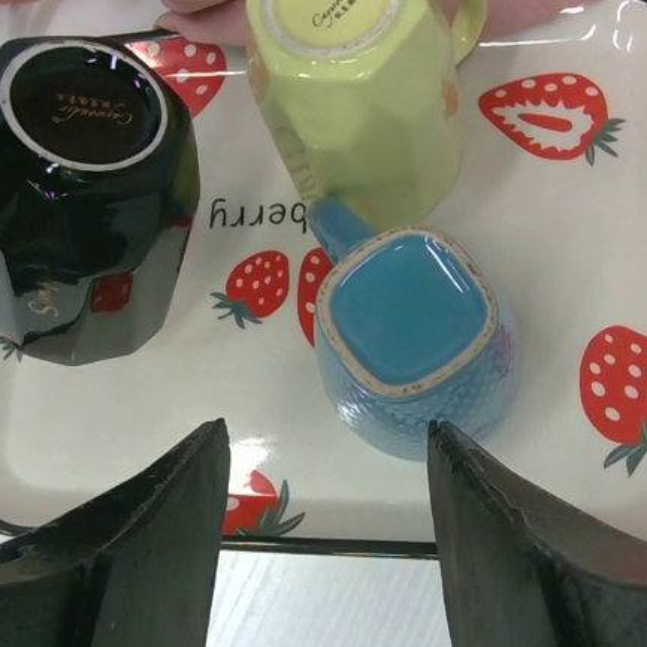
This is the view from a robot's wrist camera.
Prompt: Is the blue mug located at (413,330) less than 100 mm away from the gripper tips or not?
Response: Yep

Prompt: The yellow-green mug located at (360,90) sideways from the fingers: how far in millimeters? A rough figure will do.
Response: Estimate: 11 mm right.

Prompt: would 50 mm of forward travel leave the gripper short of the yellow-green mug located at (360,90)
Response: Yep

Prompt: Align with the strawberry tray located at (151,434): left or right?
Response: The answer is left.

Prompt: Given the gripper's current pointing direction, how far ahead of the fingertips is the strawberry tray located at (151,434) in millimeters? A rough figure will do.
Response: The strawberry tray located at (151,434) is 89 mm ahead.

